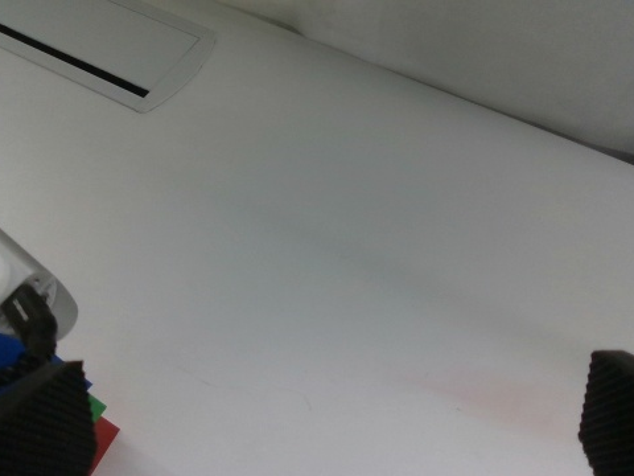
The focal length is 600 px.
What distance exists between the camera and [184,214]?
524 mm

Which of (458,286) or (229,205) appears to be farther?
(229,205)

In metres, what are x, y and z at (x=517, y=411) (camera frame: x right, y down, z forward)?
(0.146, 0.126, 0.437)

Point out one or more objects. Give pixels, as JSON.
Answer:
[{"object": "green cube", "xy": [94, 406]}, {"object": "red cube", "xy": [105, 447]}]

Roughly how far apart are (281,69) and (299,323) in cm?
27.9

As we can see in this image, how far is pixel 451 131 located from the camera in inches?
22.40

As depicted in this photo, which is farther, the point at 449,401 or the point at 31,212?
the point at 31,212

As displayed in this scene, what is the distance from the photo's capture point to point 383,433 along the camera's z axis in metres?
0.430

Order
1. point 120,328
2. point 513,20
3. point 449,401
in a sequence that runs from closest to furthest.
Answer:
1. point 449,401
2. point 120,328
3. point 513,20

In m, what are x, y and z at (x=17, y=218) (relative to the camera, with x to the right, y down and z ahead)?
(-0.262, -0.017, 0.523)

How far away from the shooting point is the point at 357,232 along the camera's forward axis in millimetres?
515

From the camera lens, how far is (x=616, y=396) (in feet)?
0.353

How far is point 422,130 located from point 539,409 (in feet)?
0.886

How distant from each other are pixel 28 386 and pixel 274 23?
60.0 cm

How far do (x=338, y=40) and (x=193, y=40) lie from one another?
155mm

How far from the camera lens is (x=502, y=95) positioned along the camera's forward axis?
573 mm

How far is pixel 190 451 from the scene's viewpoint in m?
0.424

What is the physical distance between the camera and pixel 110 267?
0.498 metres
